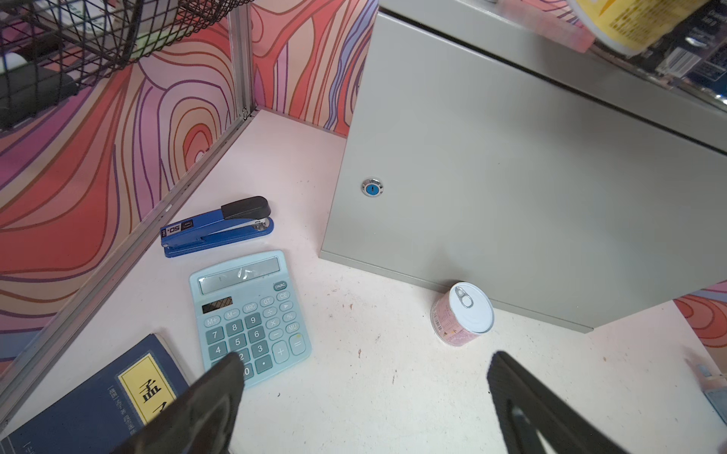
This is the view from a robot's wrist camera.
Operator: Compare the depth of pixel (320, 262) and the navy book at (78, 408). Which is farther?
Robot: Pixel (320, 262) is more distant.
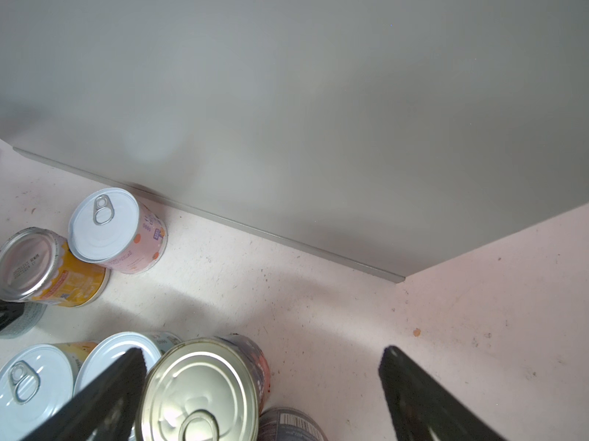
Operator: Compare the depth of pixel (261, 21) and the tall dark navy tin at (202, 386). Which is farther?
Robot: The tall dark navy tin at (202, 386) is more distant.
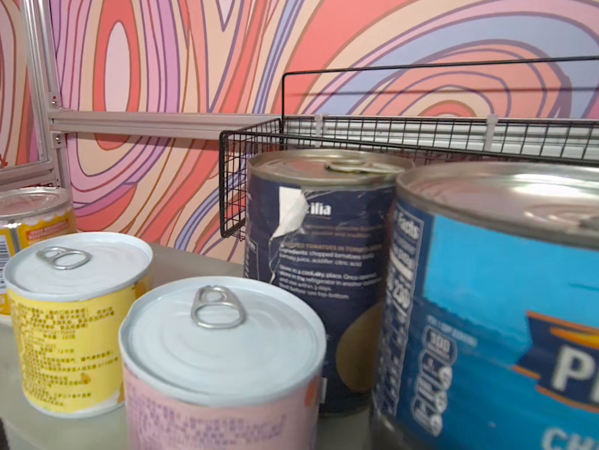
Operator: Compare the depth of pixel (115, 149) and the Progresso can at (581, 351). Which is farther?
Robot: Pixel (115, 149) is more distant.
